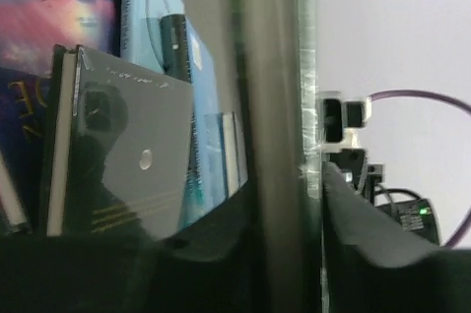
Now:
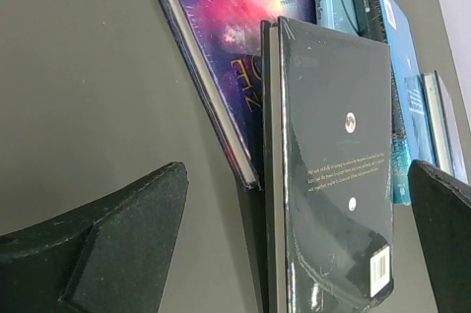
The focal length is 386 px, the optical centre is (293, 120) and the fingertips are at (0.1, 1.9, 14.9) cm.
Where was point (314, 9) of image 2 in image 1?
[119, 37]
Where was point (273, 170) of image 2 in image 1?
[49, 211]
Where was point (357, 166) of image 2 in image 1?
[148, 204]
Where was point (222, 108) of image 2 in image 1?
out of view
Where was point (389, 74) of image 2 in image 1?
[190, 112]
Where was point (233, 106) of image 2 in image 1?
[4, 135]
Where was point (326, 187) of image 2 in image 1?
[112, 227]
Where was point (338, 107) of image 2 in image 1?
[134, 144]
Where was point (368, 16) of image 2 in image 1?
[175, 52]
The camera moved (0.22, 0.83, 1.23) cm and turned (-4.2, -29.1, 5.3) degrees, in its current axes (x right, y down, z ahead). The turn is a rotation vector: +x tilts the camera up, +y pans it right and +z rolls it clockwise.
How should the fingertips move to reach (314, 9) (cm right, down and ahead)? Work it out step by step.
Match in image 1: (119, 37)
Lens distortion: small
With the camera's turn undone = (119, 37) rotated by (4.2, 29.1, -5.3) degrees = (317, 22)
Disparity in y = 22 - 9 = 13 px
Pixels from centre = 22 - 120 = -98 px
Depth = (focal length × move down - pixels from centre × move ahead) / disparity = (386 × 0.83 - (-98) × 1.23) / 13 = (320.38 - (-120.54)) / 13 = 440.92 / 13 = 33.9 cm
Right of the camera = (x - centre x) × depth / focal length = (314 - 293) × 33.9 / 386 = 1.8 cm
Down from the camera = (y - centre y) × depth / focal length = (9 - 120) × 33.9 / 386 = -9.7 cm
Offset = (right, down, depth) - fingertips = (1.8, -9.7, 33.9) - (0.1, 1.9, 14.9) = (1.7, -11.6, 19.0) cm
Between the fingers? no
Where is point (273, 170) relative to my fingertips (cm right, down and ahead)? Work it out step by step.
Match in image 1: (49, 211)
Lens distortion: small, but the shift is too small to rely on once the turn is undone
Depth ≈ 22.5 cm
Right of the camera = (x - centre x) × depth / focal length = (273 - 293) × 22.5 / 386 = -1.2 cm
Down from the camera = (y - centre y) × depth / focal length = (170 - 120) × 22.5 / 386 = 2.9 cm
Offset = (right, down, depth) - fingertips = (-1.2, 2.9, 22.5) - (0.1, 1.9, 14.9) = (-1.3, 1.0, 7.6) cm
Between the fingers? no
